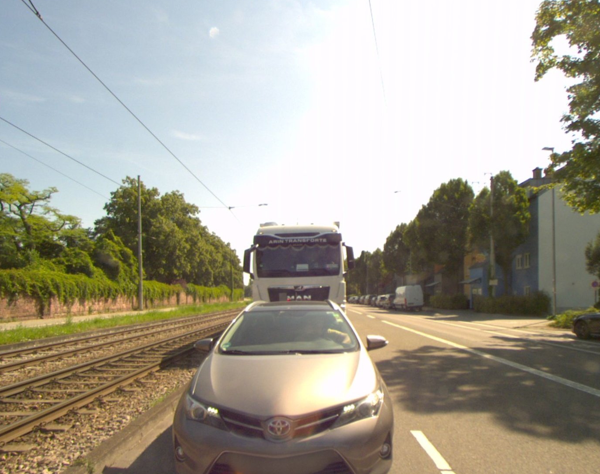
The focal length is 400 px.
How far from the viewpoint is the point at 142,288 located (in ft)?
113

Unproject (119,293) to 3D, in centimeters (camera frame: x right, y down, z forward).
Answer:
(-1367, 435, 3030)

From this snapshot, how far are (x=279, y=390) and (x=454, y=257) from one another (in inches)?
1573

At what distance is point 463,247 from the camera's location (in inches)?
1543

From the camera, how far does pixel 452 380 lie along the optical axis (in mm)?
7001

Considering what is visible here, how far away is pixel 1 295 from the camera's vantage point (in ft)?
61.2

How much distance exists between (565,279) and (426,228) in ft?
46.4

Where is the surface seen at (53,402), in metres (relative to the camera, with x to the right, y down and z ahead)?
(-4.02, 2.68, 6.24)

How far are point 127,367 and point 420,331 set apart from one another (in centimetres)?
1154

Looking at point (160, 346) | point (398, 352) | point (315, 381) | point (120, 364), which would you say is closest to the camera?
point (315, 381)

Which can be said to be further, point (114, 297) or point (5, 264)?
point (5, 264)

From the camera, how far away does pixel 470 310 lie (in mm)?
35451

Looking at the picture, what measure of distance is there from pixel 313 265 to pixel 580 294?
2938cm

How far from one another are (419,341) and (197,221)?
5323 centimetres

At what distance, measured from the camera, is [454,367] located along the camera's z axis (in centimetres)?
828

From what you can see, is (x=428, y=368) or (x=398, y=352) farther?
(x=398, y=352)

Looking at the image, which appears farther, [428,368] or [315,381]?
[428,368]

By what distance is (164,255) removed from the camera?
161 feet

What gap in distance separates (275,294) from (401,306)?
113 ft

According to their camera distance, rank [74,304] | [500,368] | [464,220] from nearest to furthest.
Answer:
[500,368]
[74,304]
[464,220]

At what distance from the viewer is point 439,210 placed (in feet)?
134

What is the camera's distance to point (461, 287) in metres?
45.6

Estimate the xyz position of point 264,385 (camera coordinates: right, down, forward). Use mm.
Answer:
(-287, 1193, 3064)
